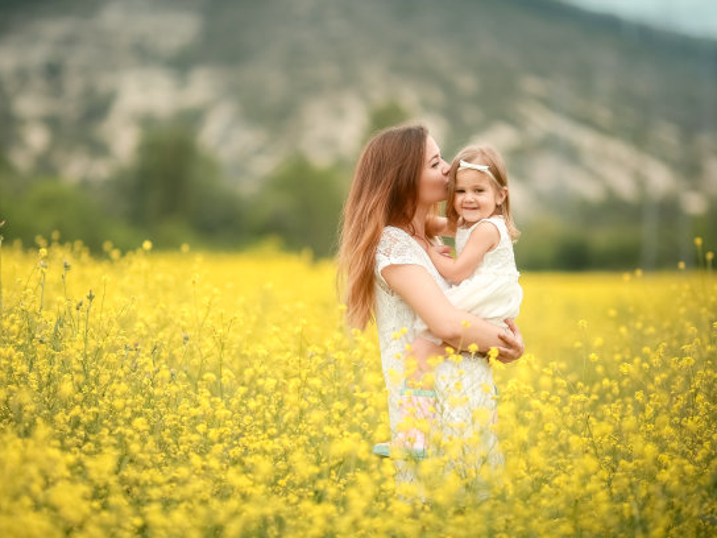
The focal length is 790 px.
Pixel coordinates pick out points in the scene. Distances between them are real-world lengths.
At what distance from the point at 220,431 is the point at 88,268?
4.35 meters

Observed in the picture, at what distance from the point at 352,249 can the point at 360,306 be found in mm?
297

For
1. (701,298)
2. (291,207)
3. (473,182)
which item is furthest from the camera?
(291,207)

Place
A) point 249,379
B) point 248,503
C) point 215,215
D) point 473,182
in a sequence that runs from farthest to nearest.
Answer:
point 215,215
point 249,379
point 473,182
point 248,503

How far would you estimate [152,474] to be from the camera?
327 centimetres

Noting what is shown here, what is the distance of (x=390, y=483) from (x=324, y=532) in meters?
0.33

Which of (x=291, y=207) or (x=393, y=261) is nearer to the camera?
(x=393, y=261)

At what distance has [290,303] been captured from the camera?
7.85 m

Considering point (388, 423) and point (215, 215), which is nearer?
point (388, 423)

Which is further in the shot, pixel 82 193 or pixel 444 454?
pixel 82 193

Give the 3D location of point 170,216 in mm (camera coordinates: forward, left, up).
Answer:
(43878, 10447, 2896)

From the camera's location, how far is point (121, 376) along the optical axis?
3.99 meters

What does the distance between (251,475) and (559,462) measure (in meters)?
1.38

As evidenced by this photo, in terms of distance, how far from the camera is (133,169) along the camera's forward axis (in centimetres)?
5294

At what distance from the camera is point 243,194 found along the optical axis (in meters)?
59.0

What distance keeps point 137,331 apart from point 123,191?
5237 cm

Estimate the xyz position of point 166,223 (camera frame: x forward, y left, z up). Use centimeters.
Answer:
(3902, 949, 225)

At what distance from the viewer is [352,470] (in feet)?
11.4

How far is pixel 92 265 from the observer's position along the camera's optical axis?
25.7ft

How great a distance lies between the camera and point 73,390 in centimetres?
388

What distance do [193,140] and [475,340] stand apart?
1891 inches

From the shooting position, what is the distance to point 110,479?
3.08m

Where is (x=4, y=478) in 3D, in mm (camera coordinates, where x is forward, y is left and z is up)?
(2948, 1329, -784)
